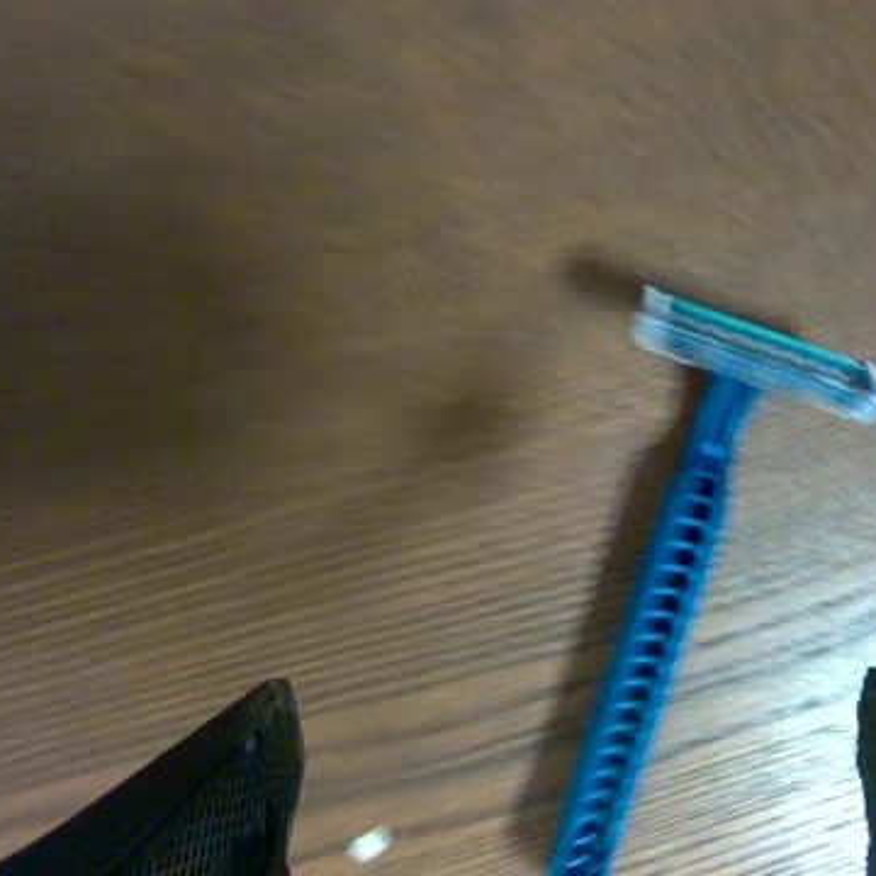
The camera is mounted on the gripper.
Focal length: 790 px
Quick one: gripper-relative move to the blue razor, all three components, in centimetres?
right: 4, up: 2, forward: 7
